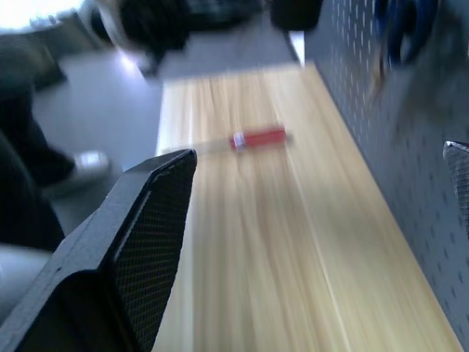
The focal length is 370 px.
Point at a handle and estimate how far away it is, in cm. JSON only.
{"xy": [276, 135], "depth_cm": 56.0}
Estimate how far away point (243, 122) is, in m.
0.59
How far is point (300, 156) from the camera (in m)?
0.53
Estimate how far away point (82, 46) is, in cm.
32.8
